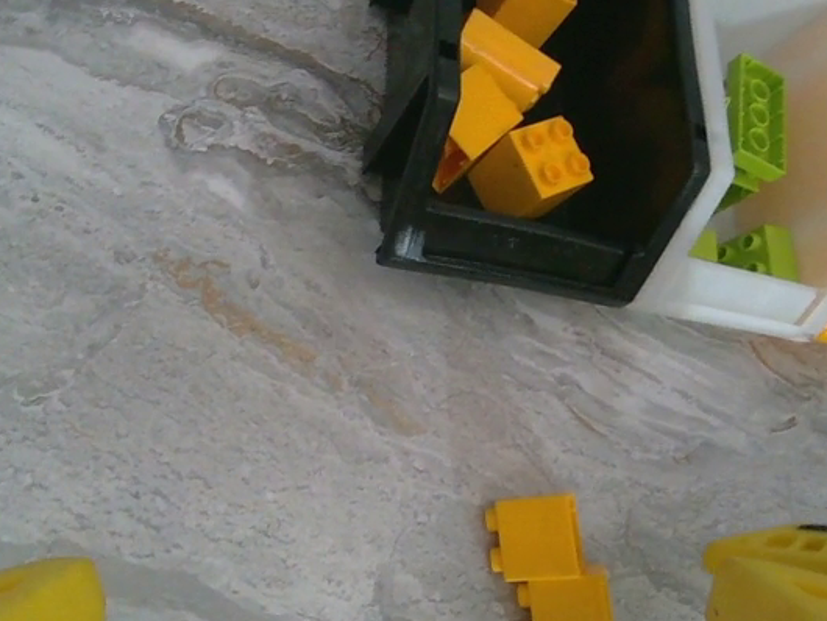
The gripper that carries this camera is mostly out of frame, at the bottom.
Determine how far the end effector tips are from the adjoining white bin at (805, 33). I need it in mm.
381 millimeters

You're looking through the wrist camera. How would you move to aim straight at the black bin at (626, 89) (mm)?
Right by 99 millimeters and up by 65 millimeters

How should I move — left/right, up/down — so the gripper aims at the green lego at (757, 103) (mm)?
Right by 184 millimeters and up by 58 millimeters

